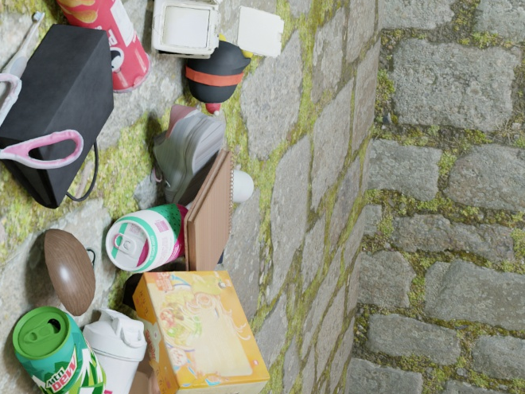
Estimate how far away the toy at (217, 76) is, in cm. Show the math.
Edge pixels: (237, 46), (193, 97)
Actual span across the line of sight ~ 11.2 cm
Apparent span = sqrt((237 - 193)**2 + (97 - 46)**2) = 67 px
Focal length ~ 730 px
Depth = focal length * actual span / apparent span = 730 * 11.2 / 67 = 122.0 cm
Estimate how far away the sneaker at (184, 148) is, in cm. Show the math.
Edge pixels: (212, 116), (166, 202)
Actual span across the line of sight ~ 15.6 cm
Apparent span = sqrt((212 - 166)**2 + (202 - 116)**2) = 98 px
Depth = focal length * actual span / apparent span = 730 * 15.6 / 98 = 116.2 cm
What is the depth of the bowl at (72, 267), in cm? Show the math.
Edge pixels: (55, 228), (81, 315)
Actual span across the line of sight ~ 11.5 cm
Apparent span = sqrt((81 - 55)**2 + (315 - 228)**2) = 91 px
Depth = focal length * actual span / apparent span = 730 * 11.5 / 91 = 92.3 cm
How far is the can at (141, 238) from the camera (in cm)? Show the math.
Edge pixels: (104, 239), (183, 239)
Actual span across the line of sight ~ 12.0 cm
Apparent span = 183 - 104 = 79 px
Depth = focal length * actual span / apparent span = 730 * 12.0 / 79 = 110.9 cm
